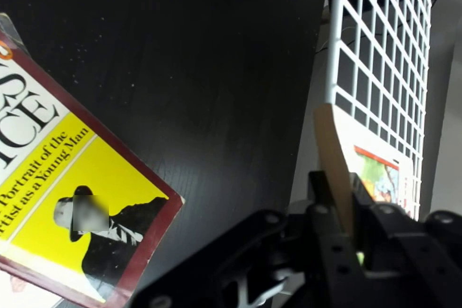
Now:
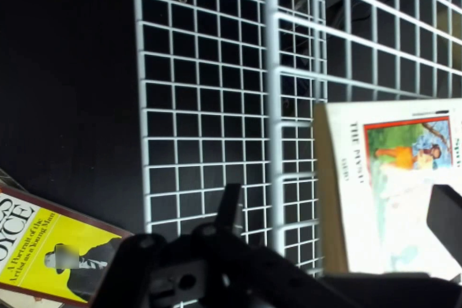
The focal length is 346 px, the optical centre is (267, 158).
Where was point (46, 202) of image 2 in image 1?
[80, 107]
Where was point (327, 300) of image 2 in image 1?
on the gripper
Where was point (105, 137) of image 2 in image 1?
[156, 49]
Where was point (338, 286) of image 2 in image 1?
on the gripper
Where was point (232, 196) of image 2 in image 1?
on the gripper
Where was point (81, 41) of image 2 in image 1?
out of view
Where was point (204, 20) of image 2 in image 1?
out of view
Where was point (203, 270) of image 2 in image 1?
on the gripper
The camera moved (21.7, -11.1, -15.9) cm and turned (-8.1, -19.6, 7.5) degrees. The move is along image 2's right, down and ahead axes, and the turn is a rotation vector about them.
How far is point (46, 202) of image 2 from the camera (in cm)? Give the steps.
In image 1: (80, 107)
Lens distortion: small
Corrected for the turn = (80, 107) rotated by (8.1, 19.6, -7.5) degrees = (203, 80)
Disparity in x = 203 - 46 = 157 px
Pixels from centre = 203 - 267 = -64 px
Depth = (focal length · move right - pixels from centre · move ahead) / disparity = (346 · 21.7 - (-64) · (-15.9)) / 157 = (7508.2 - 1017.6) / 157 = 6490.6 / 157 = 41.3 cm
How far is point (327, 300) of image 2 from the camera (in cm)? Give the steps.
In image 1: it moves with the camera, so can't triangulate
Depth by eye ≈ 7.5 cm
